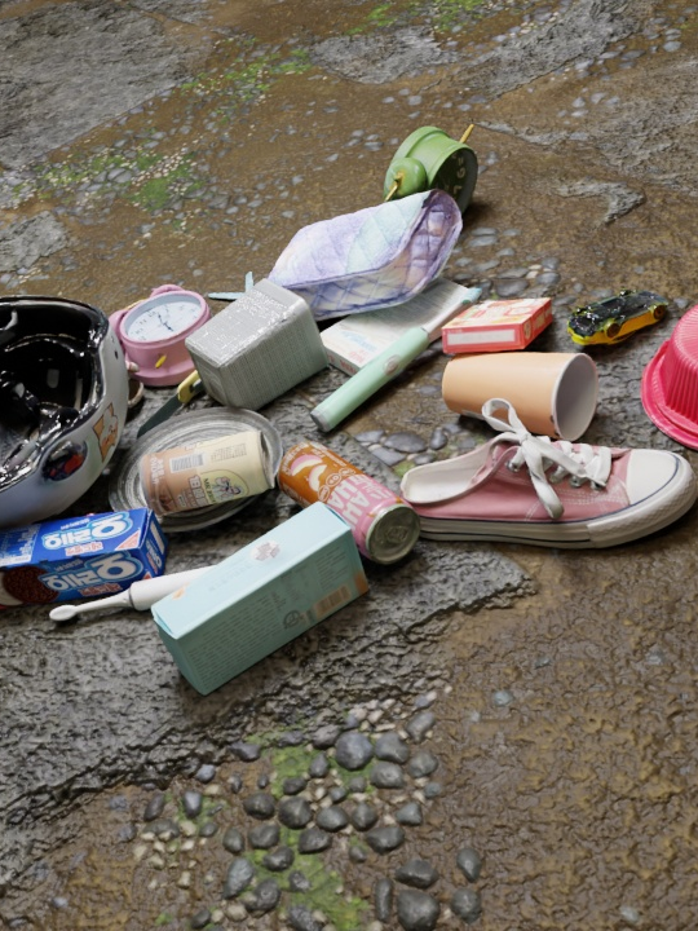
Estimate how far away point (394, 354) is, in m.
1.175
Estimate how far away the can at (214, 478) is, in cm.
109.3
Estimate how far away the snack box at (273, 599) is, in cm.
97.4
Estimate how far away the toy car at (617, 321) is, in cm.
114.2
